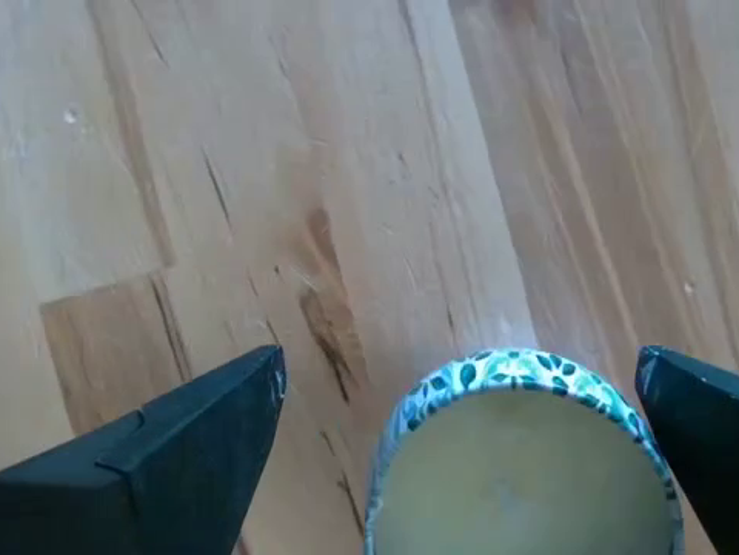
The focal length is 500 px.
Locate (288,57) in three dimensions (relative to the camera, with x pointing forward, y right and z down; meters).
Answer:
(0.134, -0.021, -0.058)

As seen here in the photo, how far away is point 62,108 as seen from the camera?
15.0cm

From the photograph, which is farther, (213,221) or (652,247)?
(213,221)

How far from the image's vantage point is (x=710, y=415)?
3.07 inches

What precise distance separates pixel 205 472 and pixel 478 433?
0.166ft

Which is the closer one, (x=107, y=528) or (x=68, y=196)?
(x=107, y=528)

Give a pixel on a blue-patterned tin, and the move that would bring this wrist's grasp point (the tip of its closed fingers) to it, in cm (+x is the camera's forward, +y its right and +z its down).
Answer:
(521, 454), offset (-1.1, 0.8, 1.6)

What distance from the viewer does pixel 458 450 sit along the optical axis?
0.099 metres

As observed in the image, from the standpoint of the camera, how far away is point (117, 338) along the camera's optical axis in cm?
14.8

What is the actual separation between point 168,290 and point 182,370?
2.2 cm

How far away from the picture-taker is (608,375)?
11.8 centimetres

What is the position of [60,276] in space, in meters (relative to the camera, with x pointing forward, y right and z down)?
(0.152, -0.087, 0.000)

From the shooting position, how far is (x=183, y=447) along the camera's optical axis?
0.071 meters

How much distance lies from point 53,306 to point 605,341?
153 millimetres

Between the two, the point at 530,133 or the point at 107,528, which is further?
the point at 530,133

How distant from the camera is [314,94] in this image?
133 millimetres

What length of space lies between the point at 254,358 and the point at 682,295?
0.099 metres

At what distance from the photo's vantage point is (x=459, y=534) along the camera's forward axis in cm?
10.1
